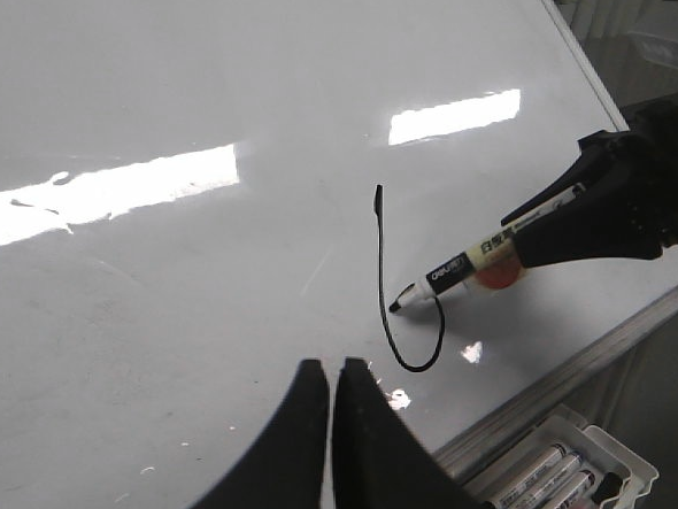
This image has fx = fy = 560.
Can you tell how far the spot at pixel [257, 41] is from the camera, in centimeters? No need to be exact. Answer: 36 cm
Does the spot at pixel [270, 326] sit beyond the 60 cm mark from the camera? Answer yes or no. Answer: no
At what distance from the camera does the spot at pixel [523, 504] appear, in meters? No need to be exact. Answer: 0.50 m
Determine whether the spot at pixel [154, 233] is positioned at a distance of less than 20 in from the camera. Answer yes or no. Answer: yes
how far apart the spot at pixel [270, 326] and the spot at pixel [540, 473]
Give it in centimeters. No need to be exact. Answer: 36 cm
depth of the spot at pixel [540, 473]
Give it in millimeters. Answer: 536 mm
